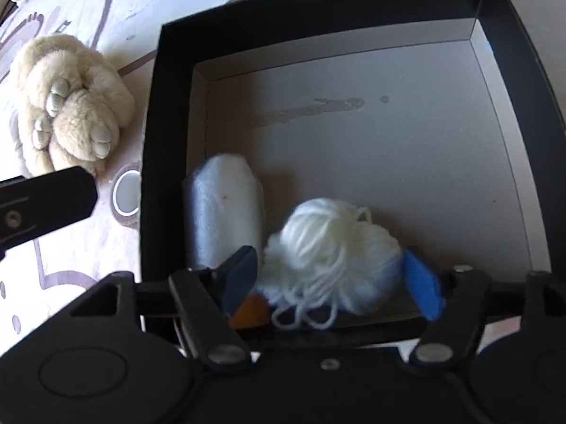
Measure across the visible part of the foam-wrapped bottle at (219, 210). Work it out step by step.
Physical size ≈ 4.0 cm
Edges: (186, 211), (263, 210)
Apparent size = √((263 - 186)² + (211 - 210)²) = 77 px
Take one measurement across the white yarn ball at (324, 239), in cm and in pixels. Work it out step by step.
Physical size ≈ 4.6 cm
Edges: (317, 198), (337, 310)
Apparent size = √((337 - 317)² + (310 - 198)²) = 114 px
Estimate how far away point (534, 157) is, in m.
0.16
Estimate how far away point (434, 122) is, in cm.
21.1
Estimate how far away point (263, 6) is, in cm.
17.9
